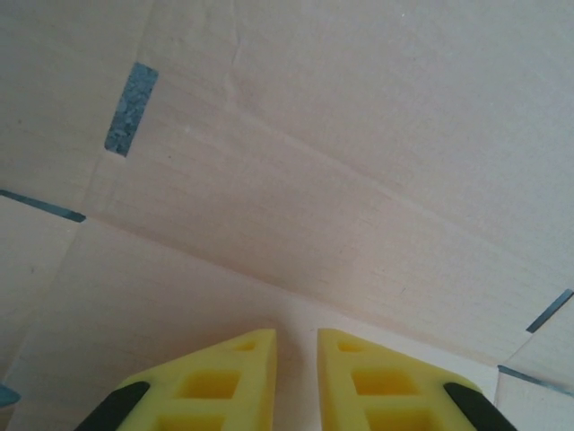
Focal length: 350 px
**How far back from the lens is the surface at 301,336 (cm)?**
Around 10.4 centimetres

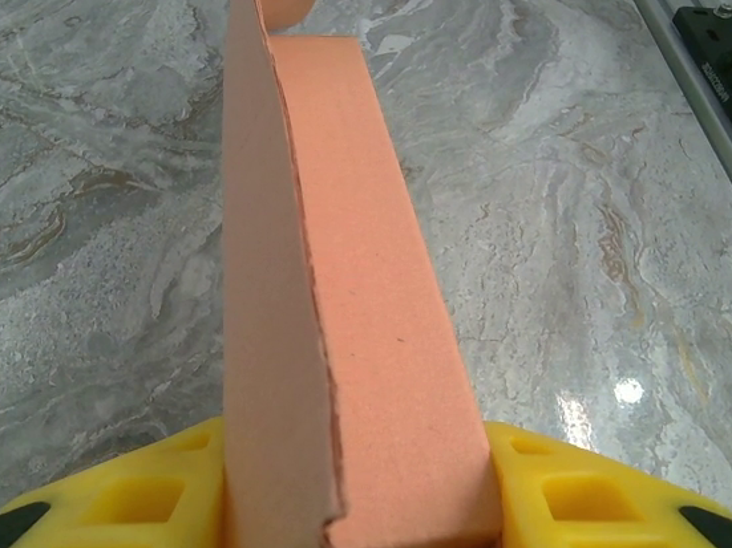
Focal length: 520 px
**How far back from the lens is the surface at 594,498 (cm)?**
Around 7.2 centimetres

